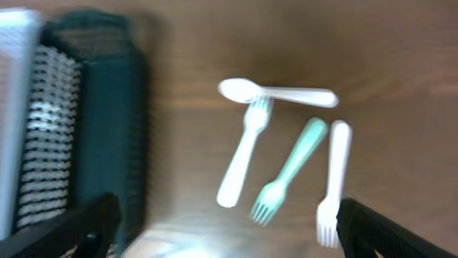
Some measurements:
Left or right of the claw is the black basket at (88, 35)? left
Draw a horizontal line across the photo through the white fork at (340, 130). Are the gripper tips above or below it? below
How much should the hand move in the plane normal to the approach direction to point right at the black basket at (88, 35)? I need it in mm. left: 183 mm and up: 56 mm
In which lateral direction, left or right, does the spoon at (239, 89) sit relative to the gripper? right
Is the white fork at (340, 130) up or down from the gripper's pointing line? down
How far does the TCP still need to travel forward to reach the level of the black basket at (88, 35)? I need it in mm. 250 mm
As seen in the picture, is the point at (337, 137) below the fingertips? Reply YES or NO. NO
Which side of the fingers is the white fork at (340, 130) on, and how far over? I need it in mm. right: 155 mm
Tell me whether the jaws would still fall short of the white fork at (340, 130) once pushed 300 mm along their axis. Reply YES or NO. NO
